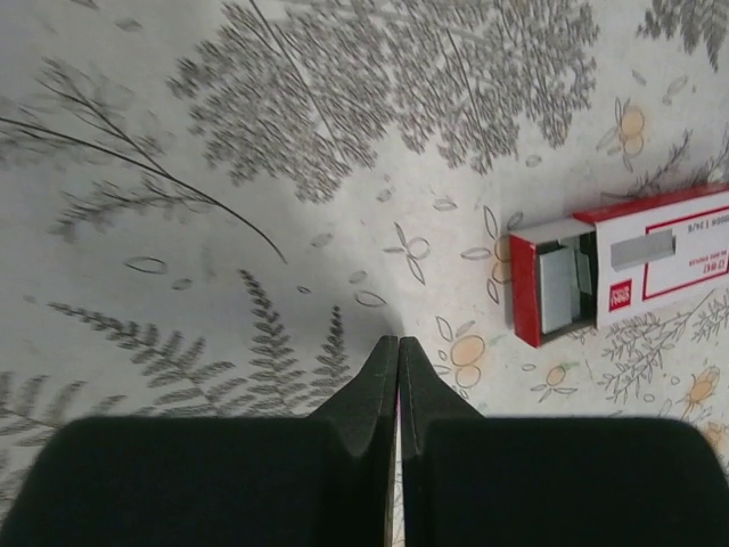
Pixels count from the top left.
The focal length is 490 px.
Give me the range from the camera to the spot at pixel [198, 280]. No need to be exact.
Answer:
about 13 cm
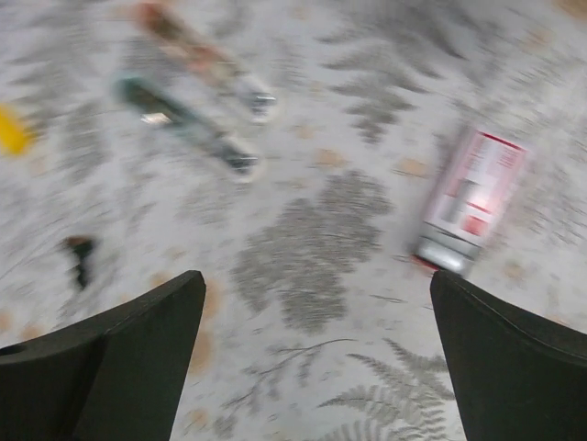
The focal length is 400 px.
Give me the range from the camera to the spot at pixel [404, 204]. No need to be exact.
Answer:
about 26 cm
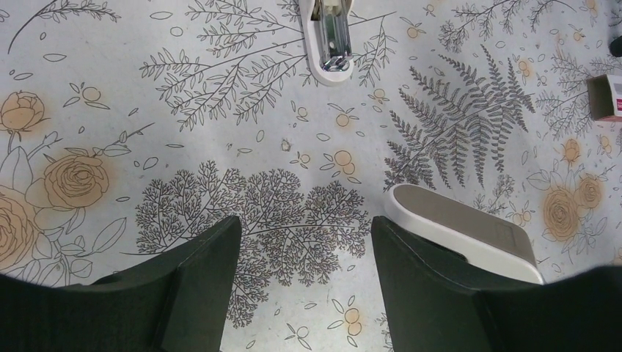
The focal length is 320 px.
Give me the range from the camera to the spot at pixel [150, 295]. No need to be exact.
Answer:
about 6 cm
